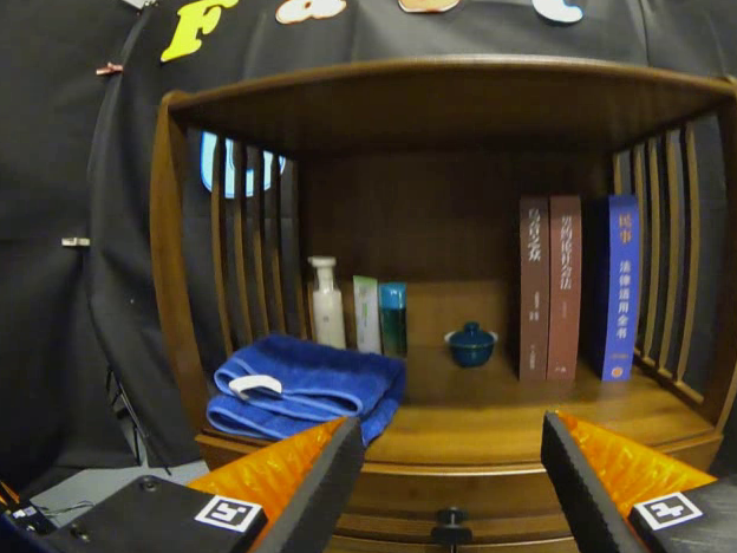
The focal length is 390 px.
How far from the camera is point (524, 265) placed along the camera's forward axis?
1.411ft

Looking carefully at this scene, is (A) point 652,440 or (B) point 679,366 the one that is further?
(B) point 679,366

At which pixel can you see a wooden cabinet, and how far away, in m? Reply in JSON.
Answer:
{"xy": [451, 175], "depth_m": 0.599}

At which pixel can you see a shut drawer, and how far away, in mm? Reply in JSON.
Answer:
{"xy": [398, 493], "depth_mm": 300}

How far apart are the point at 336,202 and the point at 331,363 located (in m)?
0.348

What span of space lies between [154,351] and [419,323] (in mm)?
994

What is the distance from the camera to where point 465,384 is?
466 mm

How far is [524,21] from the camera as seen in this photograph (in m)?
0.859

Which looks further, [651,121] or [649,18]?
[649,18]

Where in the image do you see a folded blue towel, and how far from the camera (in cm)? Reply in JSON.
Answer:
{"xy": [304, 388], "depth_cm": 36.8}

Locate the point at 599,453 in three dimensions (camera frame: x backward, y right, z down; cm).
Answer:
(-9.3, 6.8, 6.6)

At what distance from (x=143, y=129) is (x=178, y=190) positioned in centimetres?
102.1

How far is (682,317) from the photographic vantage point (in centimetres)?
31.1

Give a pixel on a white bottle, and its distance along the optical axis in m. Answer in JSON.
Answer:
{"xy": [327, 299], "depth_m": 0.556}

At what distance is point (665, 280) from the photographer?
36.2 cm

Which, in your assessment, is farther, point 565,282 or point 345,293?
point 345,293

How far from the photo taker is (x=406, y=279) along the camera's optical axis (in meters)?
0.645

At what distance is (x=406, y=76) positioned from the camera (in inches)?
10.76

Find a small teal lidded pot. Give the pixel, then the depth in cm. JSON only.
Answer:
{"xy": [470, 345], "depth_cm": 50.4}

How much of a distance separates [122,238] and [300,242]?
0.835 metres

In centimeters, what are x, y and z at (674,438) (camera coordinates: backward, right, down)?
(-24.5, 27.3, 18.4)

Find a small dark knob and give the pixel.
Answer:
(451, 520)

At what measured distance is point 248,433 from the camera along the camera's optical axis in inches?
13.61
